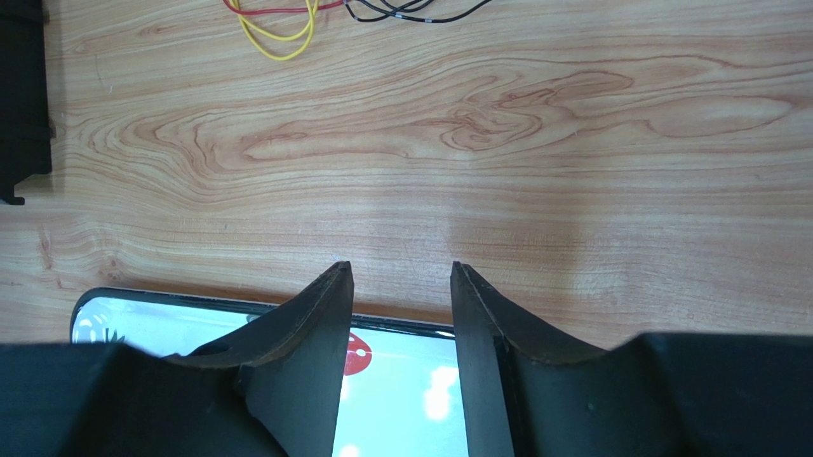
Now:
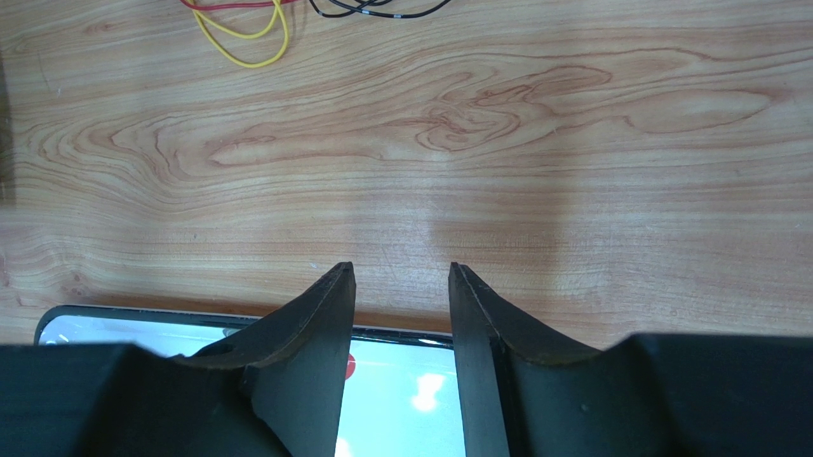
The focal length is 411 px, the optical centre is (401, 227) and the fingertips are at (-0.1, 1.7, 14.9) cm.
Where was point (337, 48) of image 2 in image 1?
[370, 51]
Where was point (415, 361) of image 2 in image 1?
[430, 353]
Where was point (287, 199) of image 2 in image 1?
[315, 193]
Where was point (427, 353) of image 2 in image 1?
[443, 346]
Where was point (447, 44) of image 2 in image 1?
[474, 49]
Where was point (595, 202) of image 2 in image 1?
[613, 203]
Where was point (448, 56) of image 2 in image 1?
[475, 60]
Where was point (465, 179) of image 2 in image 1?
[487, 178]
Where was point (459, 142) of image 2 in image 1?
[482, 142]
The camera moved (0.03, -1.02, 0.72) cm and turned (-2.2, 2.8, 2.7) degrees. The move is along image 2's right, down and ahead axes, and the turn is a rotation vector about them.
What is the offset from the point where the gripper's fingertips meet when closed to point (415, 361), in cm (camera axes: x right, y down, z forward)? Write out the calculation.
Same point in image 1: (430, 353)
Lens distortion: small
With the camera's turn undone = (430, 353) rotated by (2.2, -2.8, -2.7) degrees = (415, 335)
Parallax in y = 335 - 361 = -26 px
Pixels from centre = 335 - 227 = 108 px
Depth = (focal length × move down - pixels from centre × move ahead) / parallax = (411 × (-1.02) - 108 × 0.72) / (-26) = (-419.22 - 77.76) / (-26) = -496.98 / (-26) = 19.1 cm
Right of the camera = (x - centre x) × depth / focal length = (415 - 401) × 19.1 / 411 = 0.7 cm
Down from the camera = (y - centre y) × depth / focal length = (361 - 227) × 19.1 / 411 = 6.2 cm
From the fingertips = (right, down, depth) - fingertips = (0.7, 6.2, 19.1) - (-0.1, 1.7, 14.9) = (0.8, 4.5, 4.2) cm
If I closed now, would that point be between the fingertips? no
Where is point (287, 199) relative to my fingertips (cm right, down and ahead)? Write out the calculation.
Same point in image 1: (315, 193)
Lens distortion: small
With the camera's turn undone = (315, 193) rotated by (2.2, -2.8, -2.7) degrees = (292, 181)
Parallax in y = 181 - 199 = -18 px
Pixels from centre = 181 - 227 = -46 px
Depth = (focal length × move down - pixels from centre × move ahead) / parallax = (411 × (-1.02) - (-46) × 0.72) / (-18) = (-419.22 - (-33.12)) / (-18) = -386.1 / (-18) = 21.5 cm
Right of the camera = (x - centre x) × depth / focal length = (287 - 401) × 21.5 / 411 = -6.0 cm
Down from the camera = (y - centre y) × depth / focal length = (199 - 227) × 21.5 / 411 = -1.5 cm
From the fingertips = (right, down, depth) - fingertips = (-6.0, -1.5, 21.5) - (-0.1, 1.7, 14.9) = (-5.9, -3.2, 6.6) cm
If I closed now, would that point be between the fingertips? no
